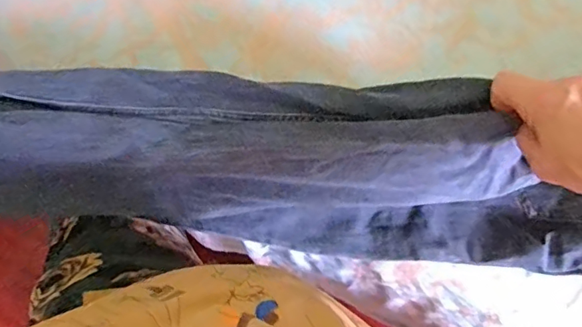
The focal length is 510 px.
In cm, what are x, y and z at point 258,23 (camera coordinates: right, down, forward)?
(-4.1, -17.3, 62.9)

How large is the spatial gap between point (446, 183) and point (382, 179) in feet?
0.180

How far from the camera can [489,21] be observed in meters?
0.638

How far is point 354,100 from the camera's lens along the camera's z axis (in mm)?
456

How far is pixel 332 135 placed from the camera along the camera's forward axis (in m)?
0.443

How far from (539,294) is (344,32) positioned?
364 mm

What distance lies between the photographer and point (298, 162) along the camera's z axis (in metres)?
0.457

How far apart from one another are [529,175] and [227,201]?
27.8 centimetres

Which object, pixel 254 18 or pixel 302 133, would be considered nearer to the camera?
pixel 302 133

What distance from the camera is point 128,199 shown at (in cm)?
50.2

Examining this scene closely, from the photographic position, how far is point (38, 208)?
1.585 ft

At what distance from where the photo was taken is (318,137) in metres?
0.445

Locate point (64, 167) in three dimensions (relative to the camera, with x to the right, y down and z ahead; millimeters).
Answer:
(-210, 3, 459)

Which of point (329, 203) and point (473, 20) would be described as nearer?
point (329, 203)

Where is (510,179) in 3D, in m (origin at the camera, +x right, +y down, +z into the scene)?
(0.193, 0.014, 0.464)

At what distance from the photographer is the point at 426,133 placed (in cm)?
43.3

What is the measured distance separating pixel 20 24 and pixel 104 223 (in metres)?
0.283

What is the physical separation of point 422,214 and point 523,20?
283mm

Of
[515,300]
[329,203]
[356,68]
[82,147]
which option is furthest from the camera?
[356,68]

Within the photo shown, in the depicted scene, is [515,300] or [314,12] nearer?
[515,300]

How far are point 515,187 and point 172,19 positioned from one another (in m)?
0.435

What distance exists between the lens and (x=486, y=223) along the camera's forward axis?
53.7cm

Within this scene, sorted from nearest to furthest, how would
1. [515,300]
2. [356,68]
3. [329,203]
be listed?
1. [329,203]
2. [515,300]
3. [356,68]
